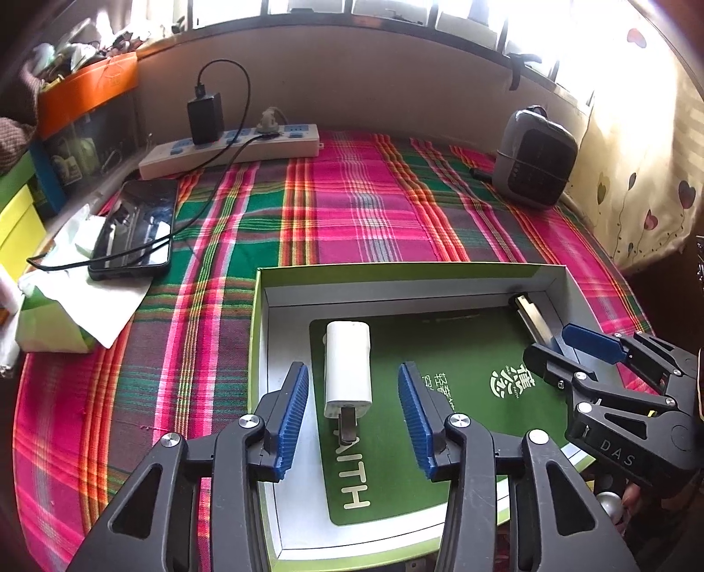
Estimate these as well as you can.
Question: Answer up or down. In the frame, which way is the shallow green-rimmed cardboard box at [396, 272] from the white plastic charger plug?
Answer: Up

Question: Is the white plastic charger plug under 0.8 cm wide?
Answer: Nope

